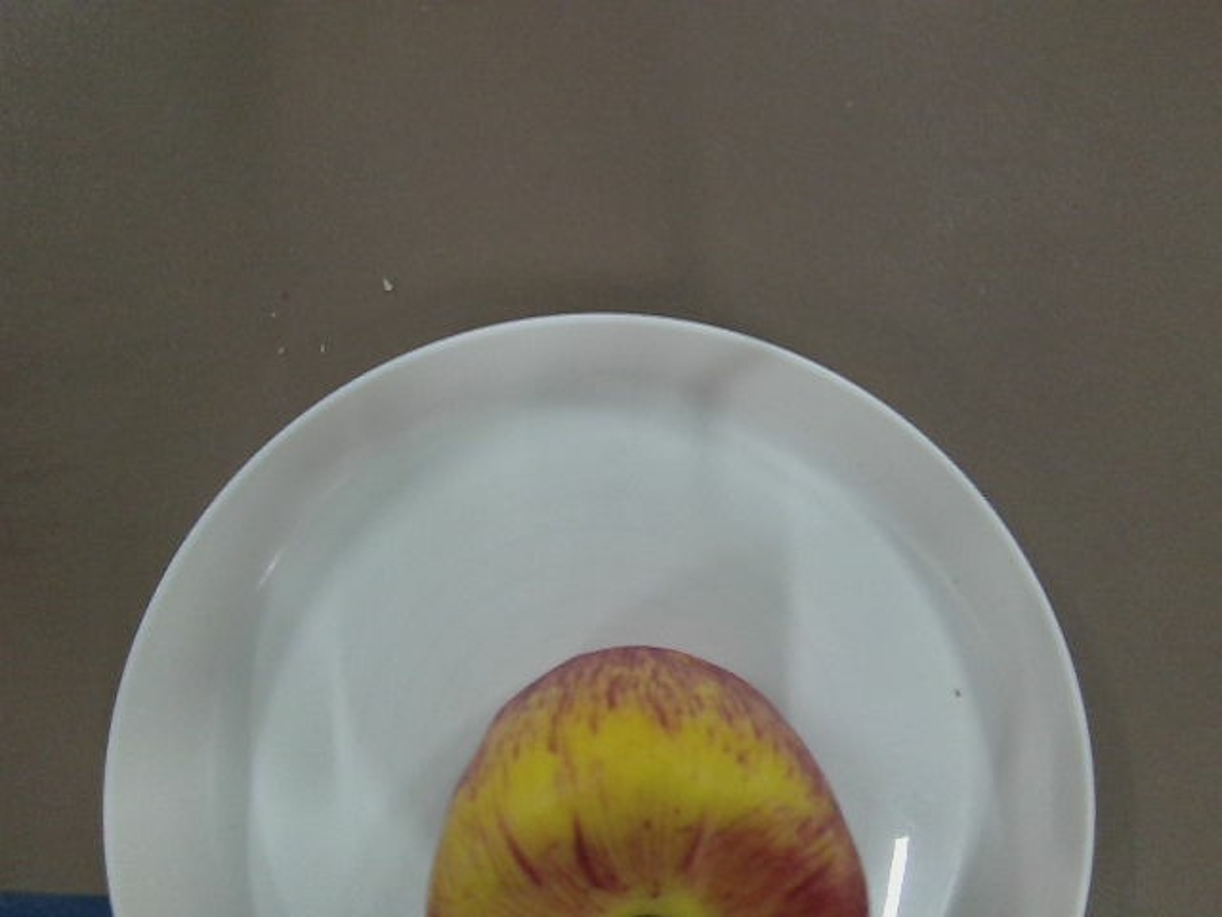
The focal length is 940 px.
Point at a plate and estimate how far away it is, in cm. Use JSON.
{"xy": [571, 478], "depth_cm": 17.9}
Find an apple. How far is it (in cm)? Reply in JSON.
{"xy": [650, 801], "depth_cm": 12.6}
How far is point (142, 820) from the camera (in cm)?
16.9
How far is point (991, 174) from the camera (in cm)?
19.4
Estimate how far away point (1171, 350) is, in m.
0.191
